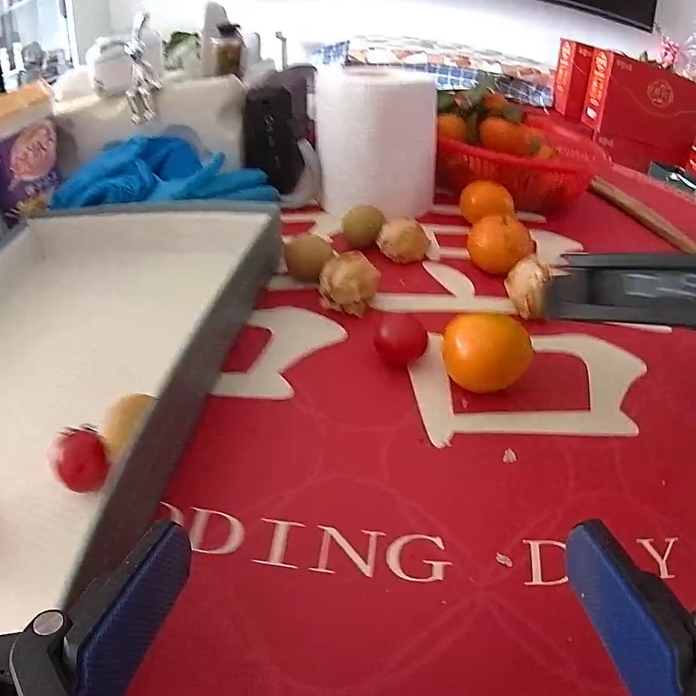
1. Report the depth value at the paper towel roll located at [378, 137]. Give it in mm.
about 249 millimetres
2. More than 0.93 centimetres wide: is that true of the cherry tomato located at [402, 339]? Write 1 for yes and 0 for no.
1
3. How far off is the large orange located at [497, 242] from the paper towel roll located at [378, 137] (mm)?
about 100 millimetres
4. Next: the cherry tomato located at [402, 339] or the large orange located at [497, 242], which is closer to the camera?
the cherry tomato
